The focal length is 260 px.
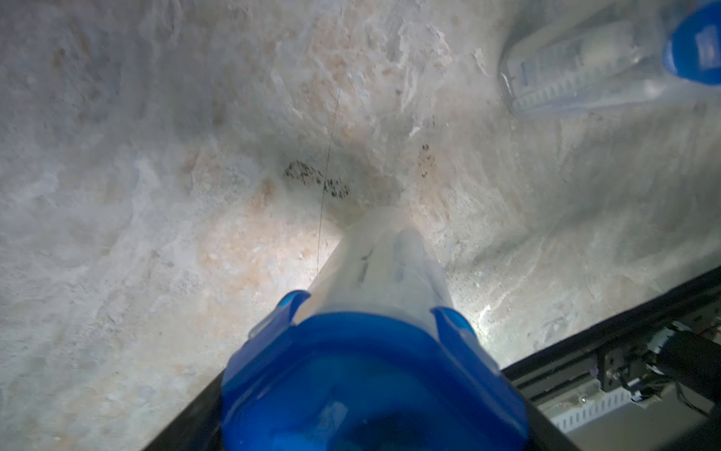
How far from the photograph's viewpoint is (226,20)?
0.186 metres

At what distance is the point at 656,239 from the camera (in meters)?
0.328

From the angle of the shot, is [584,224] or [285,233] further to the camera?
[584,224]

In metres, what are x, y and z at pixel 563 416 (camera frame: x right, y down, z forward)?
(0.284, 0.249, 0.358)

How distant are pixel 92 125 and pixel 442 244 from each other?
0.302 meters

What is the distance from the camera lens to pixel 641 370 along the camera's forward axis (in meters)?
0.359

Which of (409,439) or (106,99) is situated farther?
(106,99)

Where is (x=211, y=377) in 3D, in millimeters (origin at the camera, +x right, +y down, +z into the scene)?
(-147, 140, 247)

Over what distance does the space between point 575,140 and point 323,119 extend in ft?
0.842

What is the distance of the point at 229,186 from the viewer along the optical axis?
0.212 metres

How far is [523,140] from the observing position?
0.838 ft

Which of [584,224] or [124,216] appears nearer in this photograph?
[124,216]

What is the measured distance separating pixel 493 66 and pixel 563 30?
0.057m

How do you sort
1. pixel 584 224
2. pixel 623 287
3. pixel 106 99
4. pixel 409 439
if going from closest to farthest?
1. pixel 409 439
2. pixel 106 99
3. pixel 584 224
4. pixel 623 287

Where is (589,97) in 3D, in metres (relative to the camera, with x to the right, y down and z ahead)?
(0.155, -0.081, 0.179)

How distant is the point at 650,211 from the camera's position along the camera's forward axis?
31.4 cm

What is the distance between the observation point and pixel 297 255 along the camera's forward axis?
0.237m

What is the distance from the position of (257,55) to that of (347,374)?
21.6 centimetres

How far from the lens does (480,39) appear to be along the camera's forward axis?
0.738 ft

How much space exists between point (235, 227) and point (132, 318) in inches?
4.72

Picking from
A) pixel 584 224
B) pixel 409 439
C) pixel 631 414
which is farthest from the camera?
pixel 631 414

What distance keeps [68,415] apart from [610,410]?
664 millimetres

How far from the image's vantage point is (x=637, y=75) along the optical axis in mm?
148
